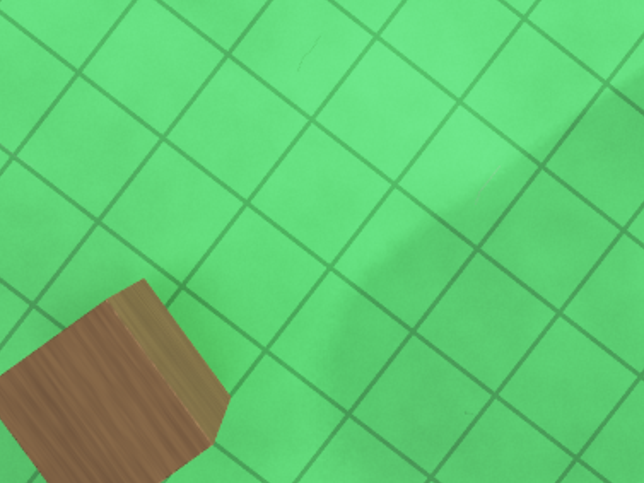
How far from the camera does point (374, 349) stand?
0.332 metres

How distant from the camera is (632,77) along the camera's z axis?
328mm

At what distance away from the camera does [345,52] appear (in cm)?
32.7

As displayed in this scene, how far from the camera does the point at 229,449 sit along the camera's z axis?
0.333 m

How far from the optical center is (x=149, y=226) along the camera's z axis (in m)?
0.329

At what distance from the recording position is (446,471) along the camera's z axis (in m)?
0.334

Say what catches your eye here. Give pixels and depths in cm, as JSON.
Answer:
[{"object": "block", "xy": [111, 405], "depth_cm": 27.0}]

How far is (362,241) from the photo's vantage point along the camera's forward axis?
33.0 centimetres
